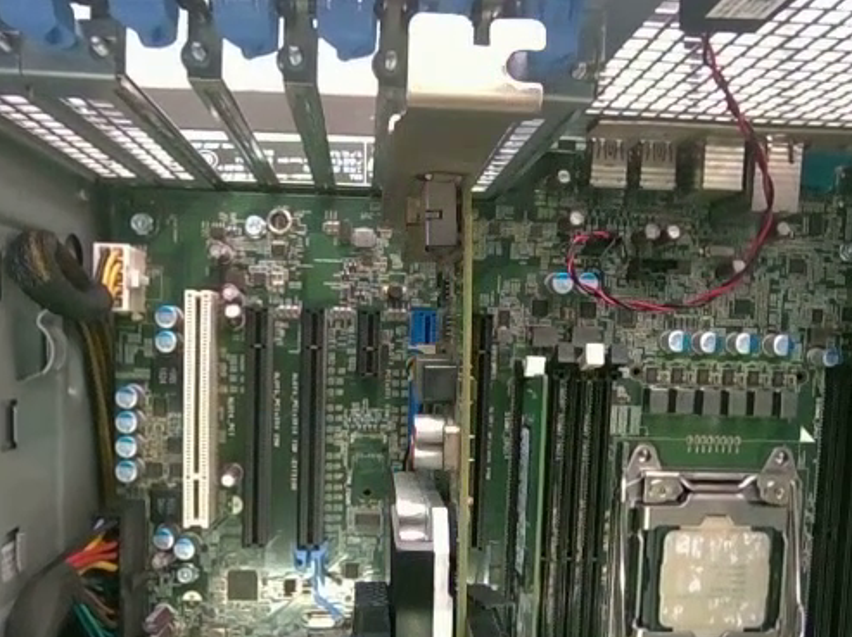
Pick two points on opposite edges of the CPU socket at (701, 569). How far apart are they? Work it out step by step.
True span ≈ 7.4 cm
Opposite edges: (617, 566), (799, 574)
Span in pixels = √((799 − 617)² + (574 − 566)²) = 182 px
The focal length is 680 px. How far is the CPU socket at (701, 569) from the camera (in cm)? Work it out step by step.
Distance from the camera = focal length × true span ÷ span in pixels = 680 × 7.4 ÷ 182 = 27.6 cm
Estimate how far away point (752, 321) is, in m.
0.262
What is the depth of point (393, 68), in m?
0.144
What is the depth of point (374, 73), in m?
0.146
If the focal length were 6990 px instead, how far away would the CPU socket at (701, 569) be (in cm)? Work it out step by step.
Distance from the camera = focal length × true span ÷ span in pixels = 6990 × 7.4 ÷ 182 = 284.2 cm
